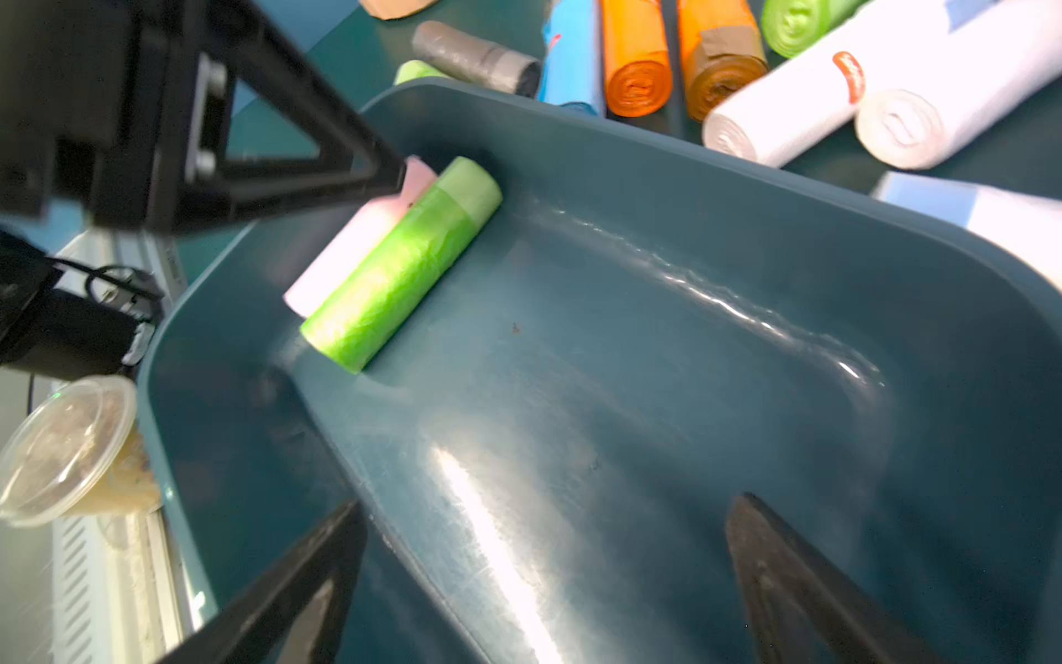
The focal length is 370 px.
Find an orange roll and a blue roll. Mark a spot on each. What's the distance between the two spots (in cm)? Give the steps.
Orange roll: pixel (724, 61), depth ≈ 22.5 cm
Blue roll: pixel (573, 88), depth ≈ 25.7 cm
Offset in the image plane ≈ 8.8 cm
Depth offset = 25.7 − 22.5 = 3.2 cm
Total distance = √(offset in the image plane² + depth offset²) = √(8.8² + 3.2²) = 9.4 cm
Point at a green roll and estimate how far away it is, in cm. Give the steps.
Location: (359, 316)
Edges: (324, 354), (489, 175)
Apparent span = √((489 − 324)² + (354 − 175)²) = 243 px
Actual span ≈ 14.8 cm
Distance = focal length × actual span ÷ apparent span = 370 × 14.8 ÷ 243 = 22.5 cm
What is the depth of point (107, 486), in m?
0.221
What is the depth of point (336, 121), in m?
0.126
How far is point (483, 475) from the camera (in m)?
0.199
